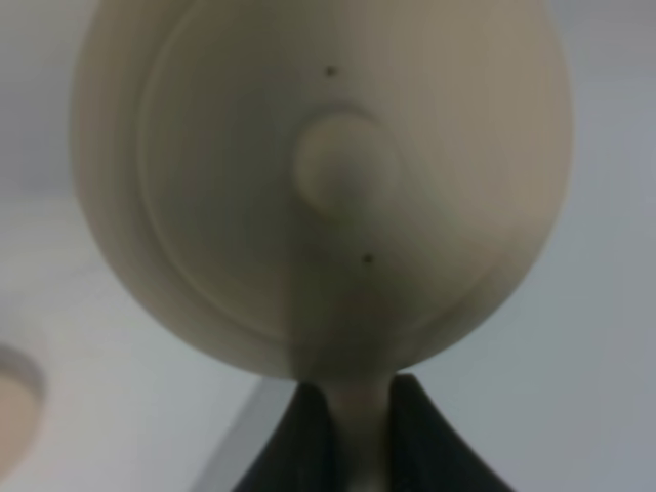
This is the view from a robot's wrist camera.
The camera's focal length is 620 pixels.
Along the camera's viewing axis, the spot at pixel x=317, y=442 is 9.2 centimetres out.
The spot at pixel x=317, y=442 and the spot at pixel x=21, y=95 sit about 11.1 centimetres from each other.
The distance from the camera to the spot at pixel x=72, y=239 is 19.1 centimetres.
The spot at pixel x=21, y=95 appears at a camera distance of 14.8 centimetres.
